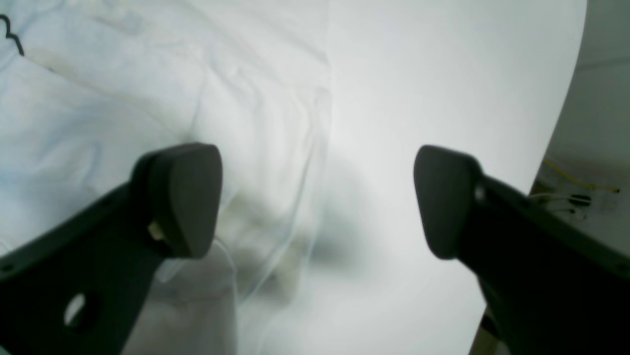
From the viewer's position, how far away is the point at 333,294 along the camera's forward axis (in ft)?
0.751

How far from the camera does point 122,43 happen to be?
176 millimetres

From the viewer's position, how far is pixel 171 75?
0.599ft

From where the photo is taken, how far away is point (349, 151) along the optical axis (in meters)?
0.226

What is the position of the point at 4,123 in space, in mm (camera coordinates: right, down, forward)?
(-189, -33, 159)

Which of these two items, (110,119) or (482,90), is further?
(482,90)

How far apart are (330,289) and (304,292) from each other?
2.2 centimetres

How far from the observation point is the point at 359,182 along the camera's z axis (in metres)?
0.229

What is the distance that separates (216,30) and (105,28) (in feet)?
0.228

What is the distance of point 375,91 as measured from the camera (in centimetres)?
22.8

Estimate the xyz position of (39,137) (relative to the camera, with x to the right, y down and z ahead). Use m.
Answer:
(-0.169, -0.025, 0.162)

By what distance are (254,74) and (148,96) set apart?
2.87 inches

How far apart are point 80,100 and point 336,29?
18.5 centimetres

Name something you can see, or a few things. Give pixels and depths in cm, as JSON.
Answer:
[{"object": "T-shirt", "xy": [98, 98], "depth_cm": 17.3}]

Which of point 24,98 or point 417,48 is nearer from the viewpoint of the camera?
point 24,98

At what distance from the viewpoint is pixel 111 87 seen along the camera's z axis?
6.92 inches

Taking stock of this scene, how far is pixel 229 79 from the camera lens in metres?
0.192
